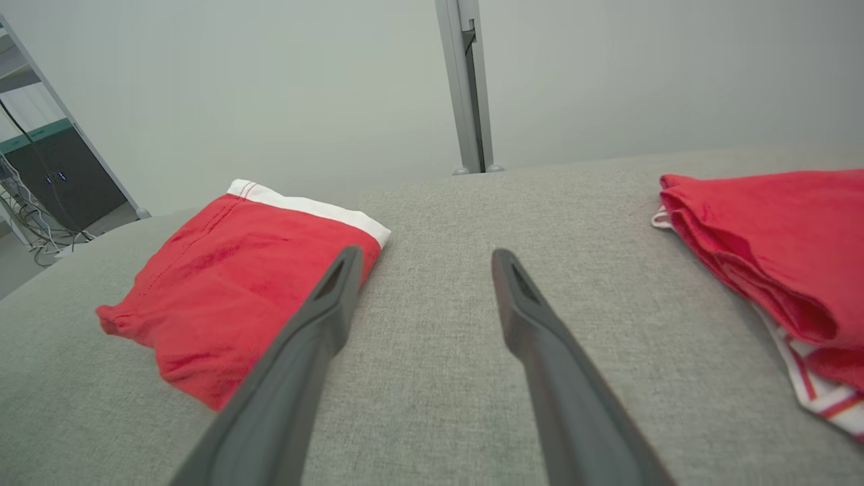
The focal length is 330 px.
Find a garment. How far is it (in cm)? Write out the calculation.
Location: (226, 281)
Edges: (156, 357), (328, 204)
Size in pixels = sqrt((328 - 156)^2 + (357 - 204)^2) = 230 px
Real size ≈ 14.4 cm
Distance from the camera = focal length * real size / size in pixels = 330 * 14.4 / 230 = 20.7 cm
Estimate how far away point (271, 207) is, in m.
0.261
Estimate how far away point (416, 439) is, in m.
0.148
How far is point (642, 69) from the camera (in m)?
0.523
